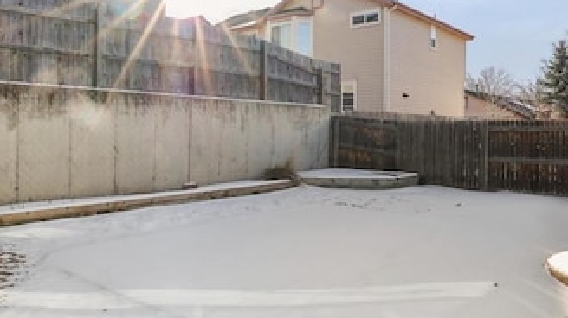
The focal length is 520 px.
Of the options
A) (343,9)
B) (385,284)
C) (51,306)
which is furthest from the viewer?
(343,9)

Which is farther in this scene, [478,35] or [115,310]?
[478,35]

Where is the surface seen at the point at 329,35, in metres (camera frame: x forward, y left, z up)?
(17.72, -1.41, 4.17)

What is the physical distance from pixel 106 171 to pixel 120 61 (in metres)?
1.63

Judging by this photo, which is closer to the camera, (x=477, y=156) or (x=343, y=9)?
(x=477, y=156)

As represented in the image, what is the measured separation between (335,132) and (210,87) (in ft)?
12.6

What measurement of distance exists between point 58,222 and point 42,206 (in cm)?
38

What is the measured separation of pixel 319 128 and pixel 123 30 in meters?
5.29

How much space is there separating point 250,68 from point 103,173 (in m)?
3.81

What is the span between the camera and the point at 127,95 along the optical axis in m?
7.01

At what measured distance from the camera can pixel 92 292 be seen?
327 centimetres

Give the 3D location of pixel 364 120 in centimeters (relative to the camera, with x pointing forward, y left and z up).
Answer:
(1138, -159, 84)

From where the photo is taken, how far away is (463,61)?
858 inches

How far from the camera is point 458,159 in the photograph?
1030cm

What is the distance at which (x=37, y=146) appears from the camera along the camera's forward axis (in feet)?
19.4

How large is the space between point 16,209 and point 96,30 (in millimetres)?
2795

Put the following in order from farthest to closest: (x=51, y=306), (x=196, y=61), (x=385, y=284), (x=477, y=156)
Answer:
(x=477, y=156) → (x=196, y=61) → (x=385, y=284) → (x=51, y=306)

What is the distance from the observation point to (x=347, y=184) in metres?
9.63

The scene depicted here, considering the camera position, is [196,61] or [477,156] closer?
[196,61]

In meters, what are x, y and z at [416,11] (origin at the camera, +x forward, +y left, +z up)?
(17.61, -4.10, 4.81)

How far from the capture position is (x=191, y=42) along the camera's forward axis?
27.0ft

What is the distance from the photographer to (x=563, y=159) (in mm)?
9348

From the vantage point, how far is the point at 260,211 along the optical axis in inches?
273
